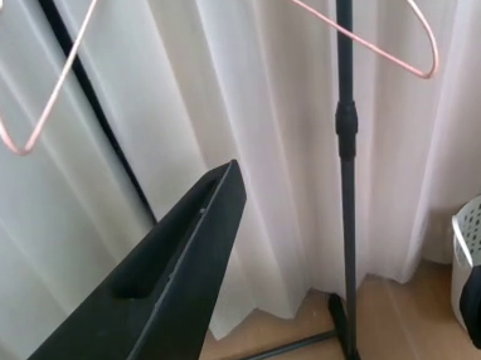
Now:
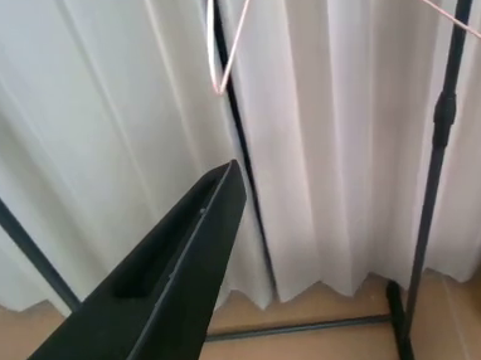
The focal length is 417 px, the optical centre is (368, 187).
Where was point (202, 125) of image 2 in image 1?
[82, 165]
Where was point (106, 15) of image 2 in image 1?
out of view
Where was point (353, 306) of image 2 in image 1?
[295, 328]
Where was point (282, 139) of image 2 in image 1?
[182, 168]
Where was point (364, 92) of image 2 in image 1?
[265, 107]
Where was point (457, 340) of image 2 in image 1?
[406, 344]
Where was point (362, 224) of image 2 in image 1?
[289, 243]
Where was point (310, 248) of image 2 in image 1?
[238, 277]
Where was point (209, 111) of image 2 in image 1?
[86, 149]
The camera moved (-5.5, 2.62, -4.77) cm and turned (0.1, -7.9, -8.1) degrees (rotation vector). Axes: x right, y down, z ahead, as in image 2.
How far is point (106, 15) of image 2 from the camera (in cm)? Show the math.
Same point in image 1: out of view, so can't triangulate
Depth by eye ≈ 65.6 cm
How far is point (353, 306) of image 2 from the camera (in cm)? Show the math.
Same point in image 1: (295, 328)
Lens distortion: small
Corrected for the turn = (295, 328) rotated by (-0.1, 7.9, 8.1) degrees = (334, 319)
Shift in x = 334 - 353 = -19 px
Pixels from centre = 334 - 368 = -34 px
Depth = (focal length × move right - pixels from centre × move ahead) / shift = (417 × (-5.5) - (-34) × (-4.77)) / (-19) = (-2293.5 - 162.18) / (-19) = -2455.68 / (-19) = 129.2 cm
